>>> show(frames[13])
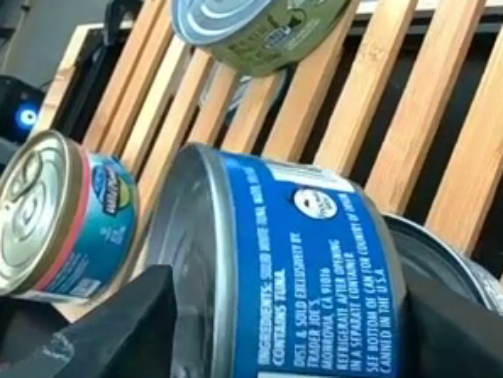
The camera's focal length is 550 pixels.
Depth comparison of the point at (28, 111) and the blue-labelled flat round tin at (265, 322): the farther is the point at (28, 111).
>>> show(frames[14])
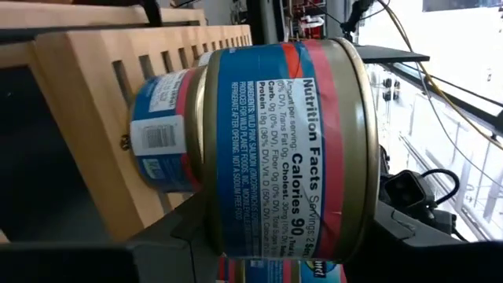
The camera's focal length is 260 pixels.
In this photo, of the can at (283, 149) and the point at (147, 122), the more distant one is the point at (147, 122).
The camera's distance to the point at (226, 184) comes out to 2.4 in.
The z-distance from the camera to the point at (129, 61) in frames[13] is 13.5 in.
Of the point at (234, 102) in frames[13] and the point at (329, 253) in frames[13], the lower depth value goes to the point at (329, 253) in frames[13].
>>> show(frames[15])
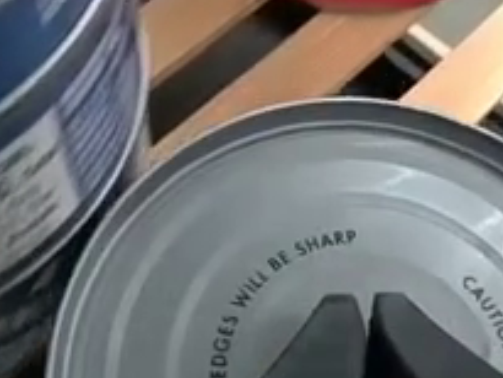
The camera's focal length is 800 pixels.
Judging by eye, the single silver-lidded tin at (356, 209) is 4.4 in from the camera.
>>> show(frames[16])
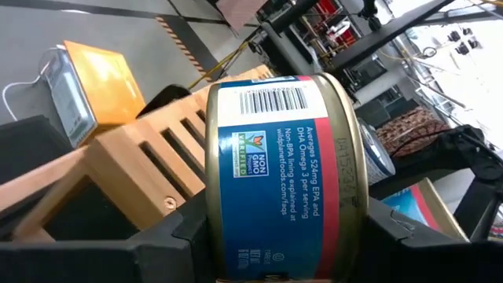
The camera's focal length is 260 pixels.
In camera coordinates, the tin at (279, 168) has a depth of 2.8 in.
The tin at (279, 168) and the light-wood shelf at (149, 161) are 4.7 in apart.
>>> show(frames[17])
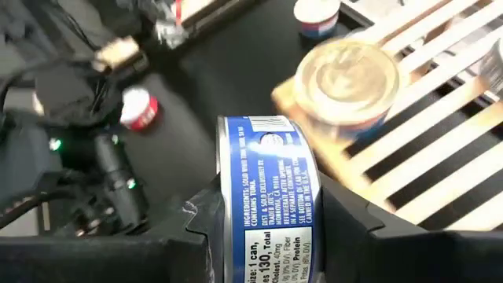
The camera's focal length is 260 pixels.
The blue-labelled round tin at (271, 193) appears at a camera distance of 3.3 in.
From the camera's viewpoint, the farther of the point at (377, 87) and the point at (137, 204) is the point at (137, 204).
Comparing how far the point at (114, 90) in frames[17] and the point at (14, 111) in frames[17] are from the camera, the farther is the point at (114, 90) in frames[17].
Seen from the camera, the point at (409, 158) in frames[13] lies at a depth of 7.2 in.
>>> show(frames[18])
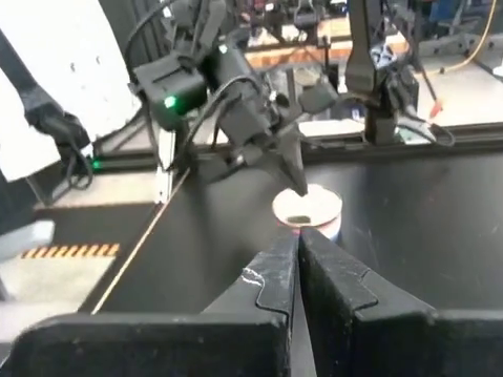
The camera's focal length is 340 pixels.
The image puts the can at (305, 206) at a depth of 15.8 in.
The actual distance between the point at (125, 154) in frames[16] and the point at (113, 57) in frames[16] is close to 56.1 in.
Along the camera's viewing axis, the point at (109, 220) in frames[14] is 6.0 in out.
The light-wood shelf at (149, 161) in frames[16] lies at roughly 6.4 in from the camera.
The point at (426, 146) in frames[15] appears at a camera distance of 4.5 in.
